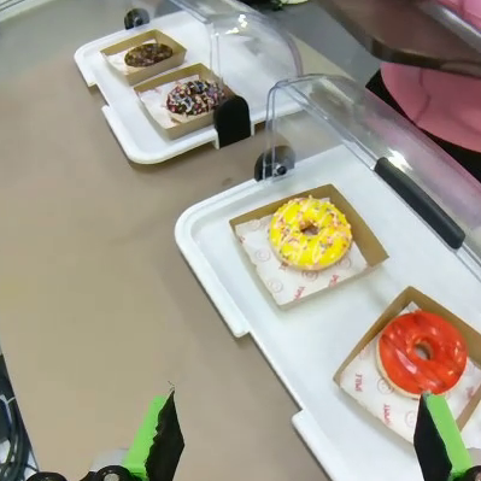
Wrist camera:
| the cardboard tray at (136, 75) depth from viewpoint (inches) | 26.7 |
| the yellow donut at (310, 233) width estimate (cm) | 9.4 |
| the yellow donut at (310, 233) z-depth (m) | 0.528 |
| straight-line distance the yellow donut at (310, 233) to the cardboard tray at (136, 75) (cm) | 45.3 |
